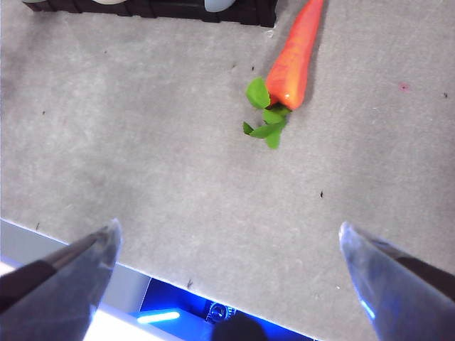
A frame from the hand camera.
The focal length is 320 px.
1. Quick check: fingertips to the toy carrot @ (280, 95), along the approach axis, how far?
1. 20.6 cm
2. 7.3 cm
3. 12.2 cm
1.
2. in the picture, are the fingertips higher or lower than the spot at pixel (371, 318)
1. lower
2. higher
2.
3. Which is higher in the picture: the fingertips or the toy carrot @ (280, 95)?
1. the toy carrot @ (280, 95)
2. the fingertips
1.
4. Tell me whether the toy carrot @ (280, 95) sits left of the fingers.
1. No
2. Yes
1.
